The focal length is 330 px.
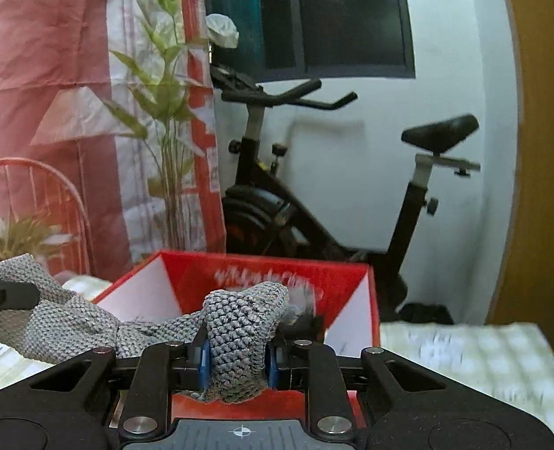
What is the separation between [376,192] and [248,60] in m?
0.91

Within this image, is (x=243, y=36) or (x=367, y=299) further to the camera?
(x=243, y=36)

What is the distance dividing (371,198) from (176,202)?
0.74 metres

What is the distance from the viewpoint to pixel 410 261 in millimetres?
1250

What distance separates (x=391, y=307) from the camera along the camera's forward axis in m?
1.05

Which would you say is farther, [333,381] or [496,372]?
[496,372]

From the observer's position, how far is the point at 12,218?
1.636 feet

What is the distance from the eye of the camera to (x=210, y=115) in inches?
39.59

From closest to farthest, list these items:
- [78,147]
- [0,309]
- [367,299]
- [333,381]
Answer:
1. [333,381]
2. [0,309]
3. [367,299]
4. [78,147]

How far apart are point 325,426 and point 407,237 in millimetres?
982

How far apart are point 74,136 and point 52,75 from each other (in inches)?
6.09

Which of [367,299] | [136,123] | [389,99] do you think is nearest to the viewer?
[367,299]

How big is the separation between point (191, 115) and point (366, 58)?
80.3 cm

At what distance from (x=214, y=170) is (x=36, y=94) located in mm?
624

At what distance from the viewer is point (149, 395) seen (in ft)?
0.20

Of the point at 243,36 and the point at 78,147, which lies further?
the point at 243,36

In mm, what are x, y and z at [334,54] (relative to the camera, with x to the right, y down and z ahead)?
(265, -744, 1290)

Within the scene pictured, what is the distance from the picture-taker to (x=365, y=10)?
3.812ft

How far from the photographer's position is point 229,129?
1231 millimetres

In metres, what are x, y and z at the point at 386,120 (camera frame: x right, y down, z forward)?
(0.418, -0.397, 1.156)

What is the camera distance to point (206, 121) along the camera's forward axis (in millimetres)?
994

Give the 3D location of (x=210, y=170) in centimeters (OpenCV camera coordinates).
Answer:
(-21.2, -17.9, 104.3)

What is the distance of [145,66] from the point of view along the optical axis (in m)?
0.75
